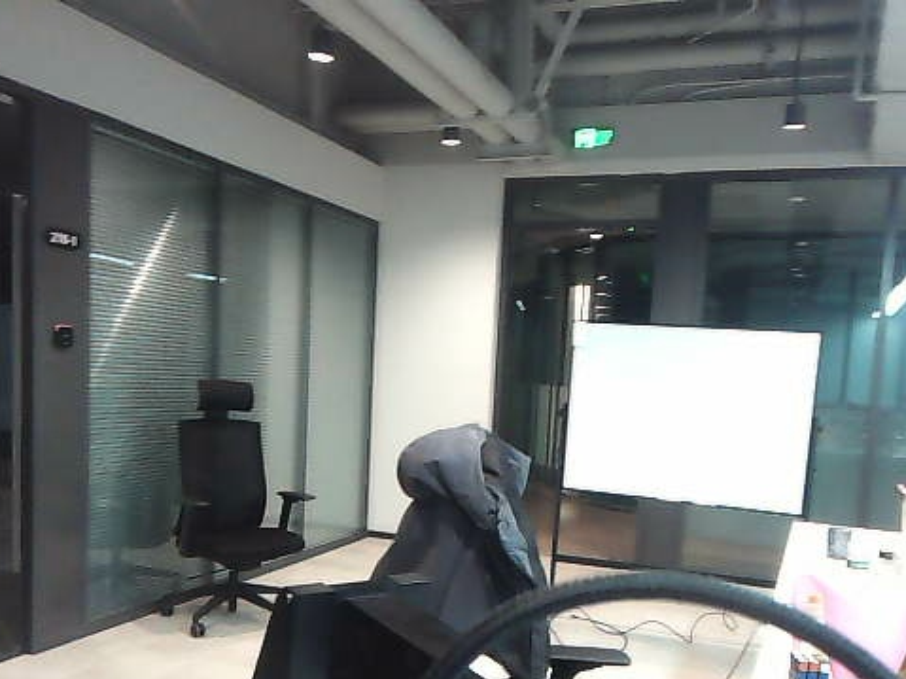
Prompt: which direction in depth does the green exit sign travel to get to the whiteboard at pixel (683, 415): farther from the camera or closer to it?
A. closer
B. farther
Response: A

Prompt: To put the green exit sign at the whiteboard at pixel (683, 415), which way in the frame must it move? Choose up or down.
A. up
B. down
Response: B

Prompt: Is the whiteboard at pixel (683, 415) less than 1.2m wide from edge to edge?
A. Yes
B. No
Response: A

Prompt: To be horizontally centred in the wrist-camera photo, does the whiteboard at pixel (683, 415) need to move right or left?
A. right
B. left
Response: B

